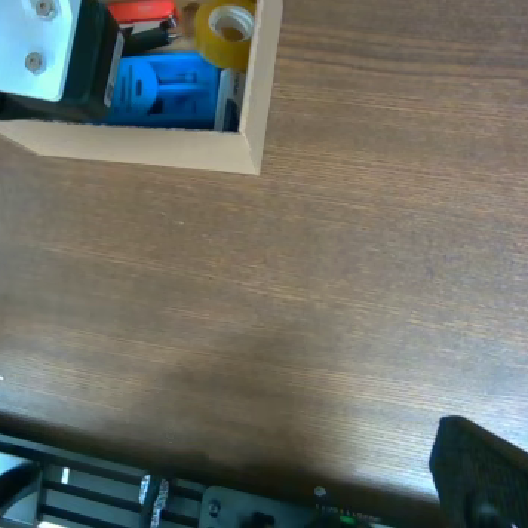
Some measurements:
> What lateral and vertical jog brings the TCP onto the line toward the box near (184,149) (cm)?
Left: 1.5 centimetres, up: 0.4 centimetres
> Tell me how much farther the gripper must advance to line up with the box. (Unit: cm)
Around 25.5 centimetres
